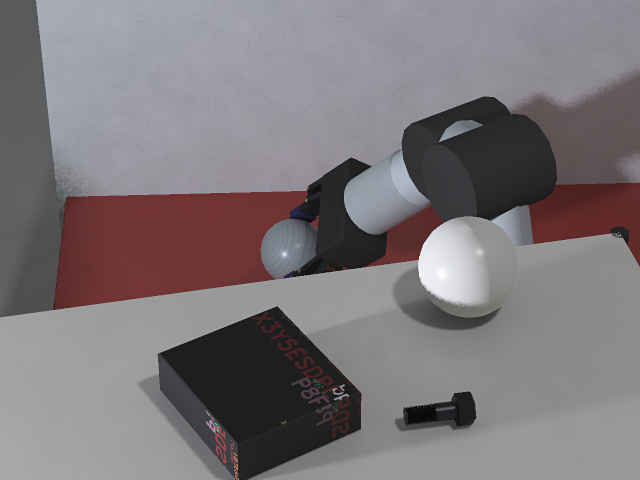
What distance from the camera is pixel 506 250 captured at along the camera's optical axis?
102.0cm

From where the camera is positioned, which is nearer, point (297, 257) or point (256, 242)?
point (297, 257)

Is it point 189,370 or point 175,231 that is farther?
point 175,231

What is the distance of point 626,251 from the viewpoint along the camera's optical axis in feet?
3.60

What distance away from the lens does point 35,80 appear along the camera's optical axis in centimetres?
378.0

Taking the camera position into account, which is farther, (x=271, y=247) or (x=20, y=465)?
(x=271, y=247)

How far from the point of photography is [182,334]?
1.04 metres

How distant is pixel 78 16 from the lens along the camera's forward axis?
6.668ft

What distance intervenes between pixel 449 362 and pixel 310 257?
2.776ft

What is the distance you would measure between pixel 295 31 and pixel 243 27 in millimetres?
58

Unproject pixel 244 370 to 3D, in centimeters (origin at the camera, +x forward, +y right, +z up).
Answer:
(97.1, -4.0, -6.8)

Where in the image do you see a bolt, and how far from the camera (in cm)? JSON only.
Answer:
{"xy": [444, 411], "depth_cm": 97.0}

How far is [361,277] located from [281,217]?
107.3cm

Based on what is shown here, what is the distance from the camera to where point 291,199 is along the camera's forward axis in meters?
2.17

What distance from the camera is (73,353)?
1.02 m

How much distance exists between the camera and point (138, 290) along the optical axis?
2.04 metres

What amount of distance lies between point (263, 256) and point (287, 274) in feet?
0.11

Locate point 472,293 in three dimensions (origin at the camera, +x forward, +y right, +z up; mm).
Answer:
(1014, 84, -29)
